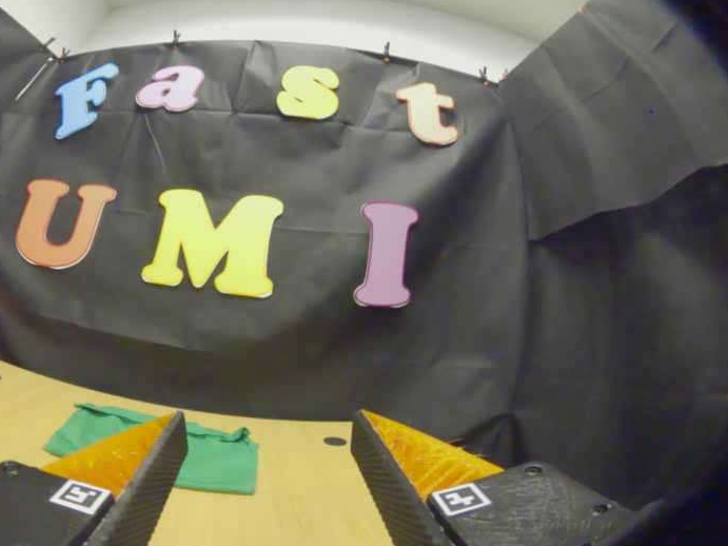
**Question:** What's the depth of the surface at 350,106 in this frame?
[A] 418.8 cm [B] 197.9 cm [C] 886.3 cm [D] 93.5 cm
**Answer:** [D]

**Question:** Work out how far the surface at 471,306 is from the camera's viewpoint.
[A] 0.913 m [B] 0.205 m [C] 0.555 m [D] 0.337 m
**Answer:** [A]

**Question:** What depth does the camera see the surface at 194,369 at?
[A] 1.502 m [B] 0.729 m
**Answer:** [B]

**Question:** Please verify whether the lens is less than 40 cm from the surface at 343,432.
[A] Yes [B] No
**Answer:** [B]

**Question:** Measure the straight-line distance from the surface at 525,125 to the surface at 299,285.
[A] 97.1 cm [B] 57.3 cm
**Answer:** [A]

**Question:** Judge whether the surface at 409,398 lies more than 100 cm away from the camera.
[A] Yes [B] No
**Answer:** [B]

